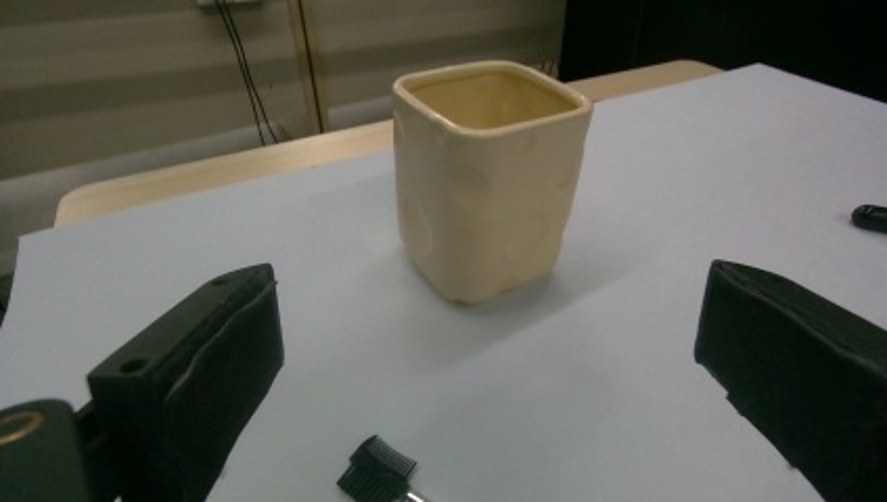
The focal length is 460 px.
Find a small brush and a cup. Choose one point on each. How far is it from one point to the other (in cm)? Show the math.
Small brush: pixel (373, 482), depth ~ 18.5 cm
Cup: pixel (457, 222), depth ~ 22.0 cm
Gap in the image plane ~ 11.4 cm
Depth gap = 22.0 - 18.5 = 3.5 cm
Total distance = sqrt(gap in the image plane**2 + depth gap**2) = sqrt(11.4**2 + 3.5**2) = 11.9 cm
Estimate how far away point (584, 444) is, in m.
0.20
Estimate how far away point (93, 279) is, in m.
0.27
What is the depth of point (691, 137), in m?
0.44
